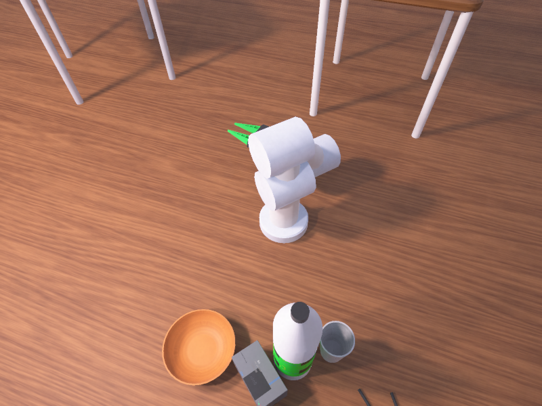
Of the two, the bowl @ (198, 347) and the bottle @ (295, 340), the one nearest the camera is the bottle.
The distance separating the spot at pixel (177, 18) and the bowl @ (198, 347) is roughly 167.2 cm.
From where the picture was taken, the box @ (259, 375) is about 71.7 cm away.
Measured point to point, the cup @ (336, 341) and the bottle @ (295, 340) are 28.2 cm apart.
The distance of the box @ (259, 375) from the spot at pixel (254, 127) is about 70.5 cm.
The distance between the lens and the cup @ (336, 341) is 81.8 cm.
